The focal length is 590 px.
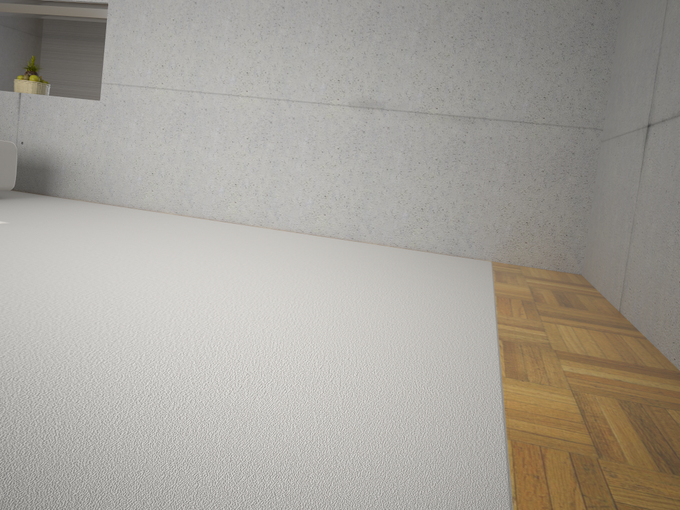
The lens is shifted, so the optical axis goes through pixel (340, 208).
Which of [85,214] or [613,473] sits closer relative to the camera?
[613,473]

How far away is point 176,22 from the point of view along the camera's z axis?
18.3 ft

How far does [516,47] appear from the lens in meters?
4.85

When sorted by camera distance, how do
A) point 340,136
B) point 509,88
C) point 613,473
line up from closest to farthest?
point 613,473 < point 509,88 < point 340,136

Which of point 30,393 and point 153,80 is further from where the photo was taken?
point 153,80

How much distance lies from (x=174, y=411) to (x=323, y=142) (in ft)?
13.0

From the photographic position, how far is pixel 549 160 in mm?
4824

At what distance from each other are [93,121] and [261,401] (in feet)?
16.3

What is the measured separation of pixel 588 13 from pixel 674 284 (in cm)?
289

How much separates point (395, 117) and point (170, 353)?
3609 mm

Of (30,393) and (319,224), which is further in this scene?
(319,224)

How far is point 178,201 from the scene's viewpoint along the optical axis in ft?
18.5

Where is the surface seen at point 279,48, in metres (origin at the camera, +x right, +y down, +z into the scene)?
(-0.55, -1.45, 5.34)

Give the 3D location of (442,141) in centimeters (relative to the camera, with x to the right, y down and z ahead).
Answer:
(88, -57, 502)

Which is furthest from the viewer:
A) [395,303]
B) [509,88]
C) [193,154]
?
[193,154]

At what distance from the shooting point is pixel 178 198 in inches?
222

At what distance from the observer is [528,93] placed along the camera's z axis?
4.84 m

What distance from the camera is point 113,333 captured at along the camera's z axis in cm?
203

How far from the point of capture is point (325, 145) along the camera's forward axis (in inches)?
208

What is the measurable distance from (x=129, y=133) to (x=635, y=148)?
4.44m

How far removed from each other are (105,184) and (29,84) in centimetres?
157

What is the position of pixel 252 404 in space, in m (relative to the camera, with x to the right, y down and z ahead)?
(-0.24, 0.53, 1.58)

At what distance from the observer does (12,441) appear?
126cm
